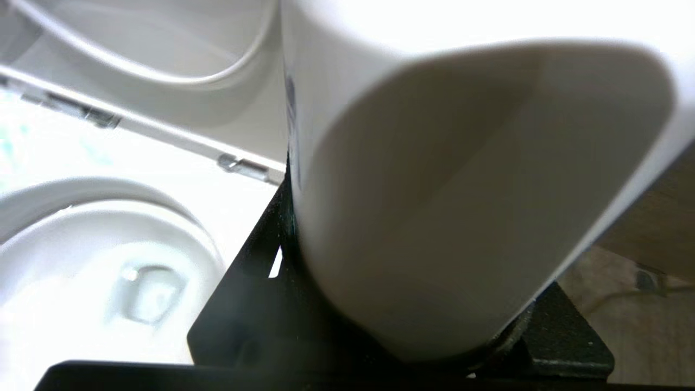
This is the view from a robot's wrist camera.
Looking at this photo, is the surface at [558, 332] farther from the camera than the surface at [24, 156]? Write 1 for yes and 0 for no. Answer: 0
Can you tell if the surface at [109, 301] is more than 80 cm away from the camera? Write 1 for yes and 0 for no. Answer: 0
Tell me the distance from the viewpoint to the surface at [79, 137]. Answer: 37.5 cm.
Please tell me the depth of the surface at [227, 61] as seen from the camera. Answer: 27.4 cm.
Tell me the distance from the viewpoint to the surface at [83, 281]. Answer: 43.3 cm.
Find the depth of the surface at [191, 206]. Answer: 36.7 cm.
